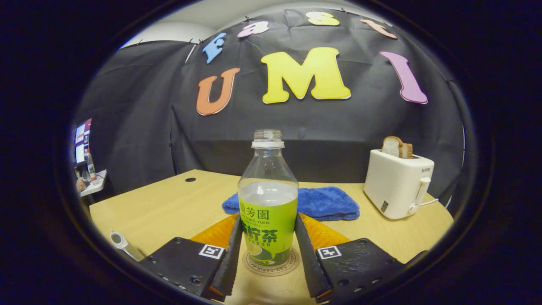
depth of the point at (340, 97) = 16.2 inches.
the point at (315, 228) range from camera = 3.9 inches.
the point at (312, 164) z-depth = 19.7 inches.
range to the point at (387, 174) = 9.7 inches.
the point at (312, 164) distance from the point at (286, 76) = 16.9 inches.
d(the point at (315, 228), the point at (215, 109)) = 29.9 inches.
